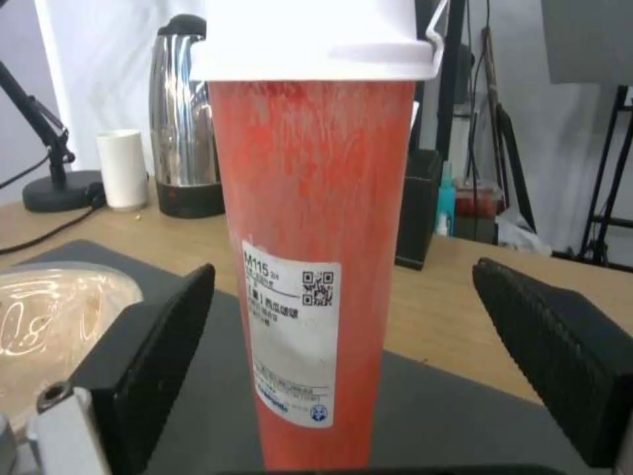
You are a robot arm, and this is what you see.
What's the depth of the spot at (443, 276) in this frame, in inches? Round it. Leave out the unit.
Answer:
16
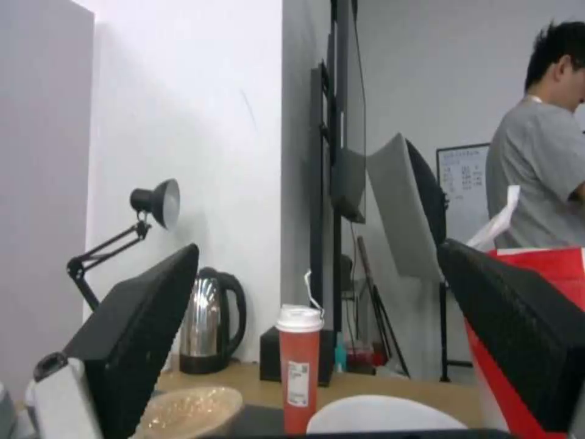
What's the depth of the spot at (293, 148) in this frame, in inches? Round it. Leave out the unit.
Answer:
44
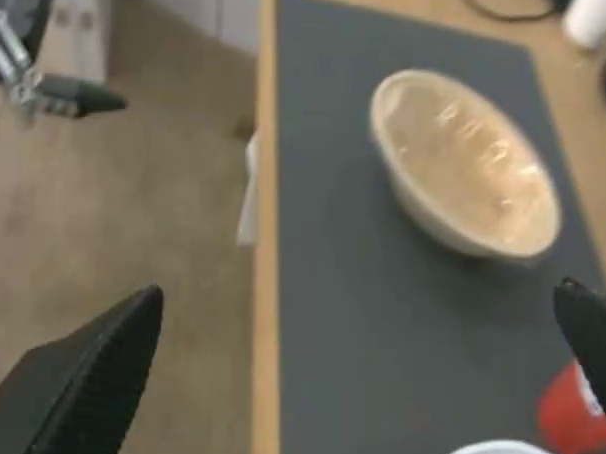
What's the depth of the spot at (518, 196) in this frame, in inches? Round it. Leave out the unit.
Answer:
21
